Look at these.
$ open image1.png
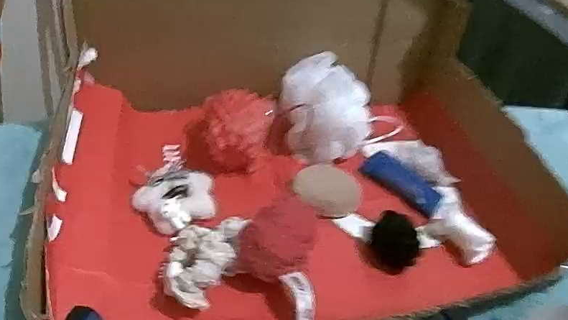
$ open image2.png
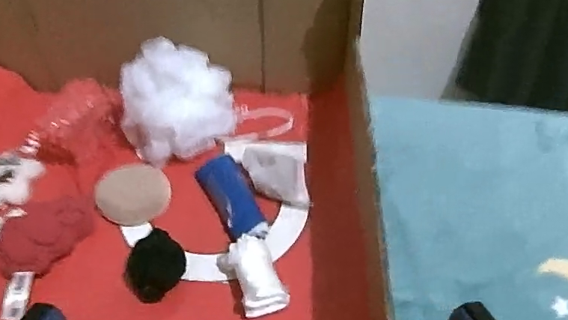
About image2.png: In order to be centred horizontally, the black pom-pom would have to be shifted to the right.
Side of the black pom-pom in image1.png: right.
